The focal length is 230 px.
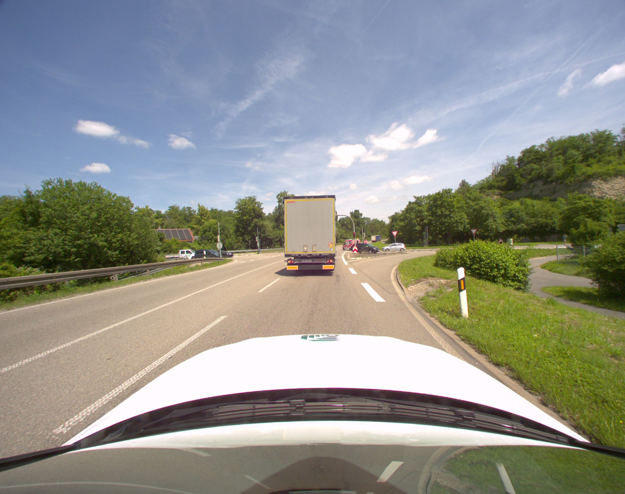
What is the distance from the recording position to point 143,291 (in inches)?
336

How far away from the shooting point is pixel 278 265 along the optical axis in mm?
19132

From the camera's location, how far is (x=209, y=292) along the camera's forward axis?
7987 millimetres

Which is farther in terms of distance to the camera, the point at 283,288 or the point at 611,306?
the point at 611,306

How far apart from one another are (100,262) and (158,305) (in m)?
20.6

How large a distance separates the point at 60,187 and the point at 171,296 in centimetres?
1894

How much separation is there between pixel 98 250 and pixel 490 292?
24.4 m

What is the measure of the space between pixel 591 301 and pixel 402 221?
56356mm

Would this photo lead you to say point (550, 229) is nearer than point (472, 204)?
No

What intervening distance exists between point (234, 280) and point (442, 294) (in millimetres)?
8340

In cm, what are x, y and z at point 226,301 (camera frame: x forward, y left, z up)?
(666, 257, -156)

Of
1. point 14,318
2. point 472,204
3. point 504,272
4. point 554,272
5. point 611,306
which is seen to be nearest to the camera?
point 14,318

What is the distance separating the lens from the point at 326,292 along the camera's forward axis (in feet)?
24.7

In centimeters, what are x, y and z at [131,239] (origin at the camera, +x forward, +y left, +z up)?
(1860, 1476, 46)

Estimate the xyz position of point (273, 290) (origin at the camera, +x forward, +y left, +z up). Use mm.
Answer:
(8171, 1525, -1547)

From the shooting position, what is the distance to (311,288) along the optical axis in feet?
27.7

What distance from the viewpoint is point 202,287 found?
8.95 m

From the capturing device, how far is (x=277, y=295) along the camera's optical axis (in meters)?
7.36

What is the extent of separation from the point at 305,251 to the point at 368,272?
383 cm

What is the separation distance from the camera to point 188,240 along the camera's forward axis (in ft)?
225

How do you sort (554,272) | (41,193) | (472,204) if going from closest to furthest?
(41,193) < (554,272) < (472,204)

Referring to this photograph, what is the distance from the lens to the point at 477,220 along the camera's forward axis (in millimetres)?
52671
